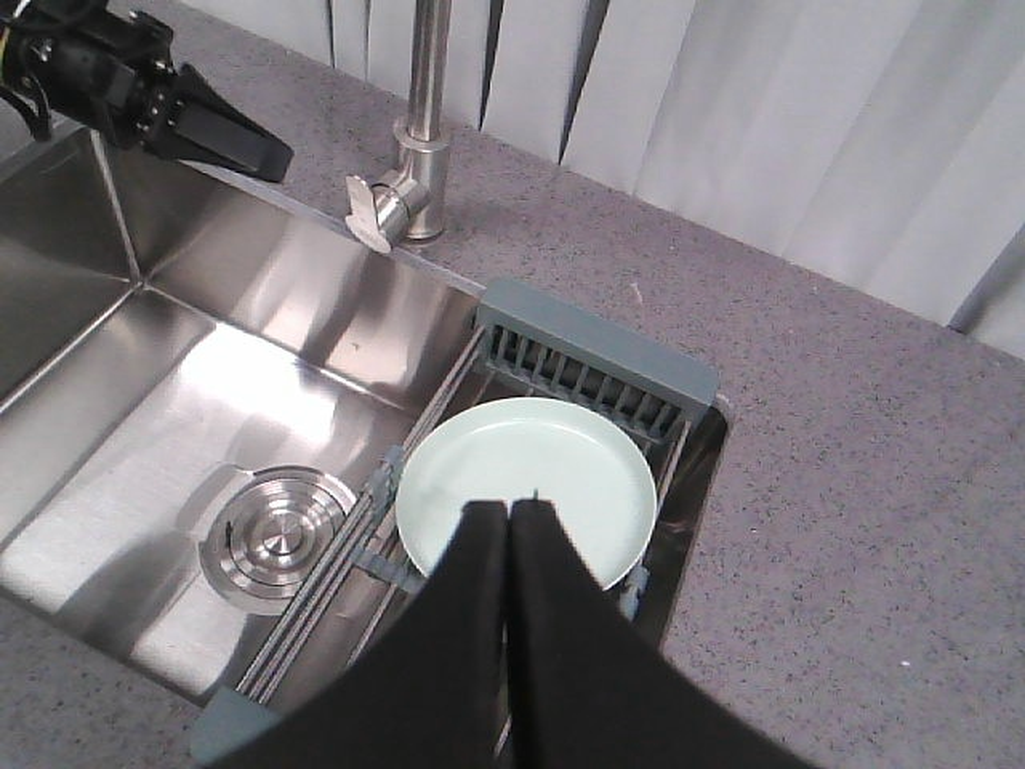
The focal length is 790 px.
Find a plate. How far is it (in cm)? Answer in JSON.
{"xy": [510, 449], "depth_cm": 60.3}
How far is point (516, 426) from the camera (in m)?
0.614
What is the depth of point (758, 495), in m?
0.543
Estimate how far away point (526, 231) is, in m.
0.664
